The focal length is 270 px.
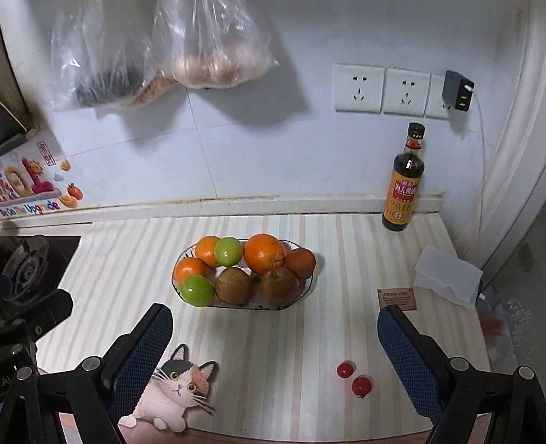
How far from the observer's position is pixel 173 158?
0.54 meters

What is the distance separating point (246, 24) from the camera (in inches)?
10.57

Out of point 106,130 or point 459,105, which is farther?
point 106,130

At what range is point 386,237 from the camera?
1.778ft

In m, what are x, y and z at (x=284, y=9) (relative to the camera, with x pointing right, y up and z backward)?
(0.016, 0.321, -0.316)

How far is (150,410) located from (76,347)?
22.8 centimetres

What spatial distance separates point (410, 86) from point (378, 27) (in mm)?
116

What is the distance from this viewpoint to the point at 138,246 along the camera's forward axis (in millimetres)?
593

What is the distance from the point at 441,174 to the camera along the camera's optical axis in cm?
51.2

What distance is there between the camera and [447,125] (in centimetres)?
42.5

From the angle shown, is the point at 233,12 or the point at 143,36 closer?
the point at 233,12

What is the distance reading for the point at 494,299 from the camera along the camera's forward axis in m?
0.47

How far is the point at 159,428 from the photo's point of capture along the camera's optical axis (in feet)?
1.02

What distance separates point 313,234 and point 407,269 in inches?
8.29

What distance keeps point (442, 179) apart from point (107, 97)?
2.200 feet

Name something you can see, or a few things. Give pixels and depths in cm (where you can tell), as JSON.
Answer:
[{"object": "folded tissue", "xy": [447, 274], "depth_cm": 43.6}, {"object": "small card", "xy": [396, 298], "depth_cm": 44.3}, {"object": "shallow plate", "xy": [178, 284]}, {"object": "dark sauce bottle", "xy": [403, 182], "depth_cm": 46.2}]

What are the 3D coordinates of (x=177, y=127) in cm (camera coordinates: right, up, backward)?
(-18.5, 18.5, -48.1)
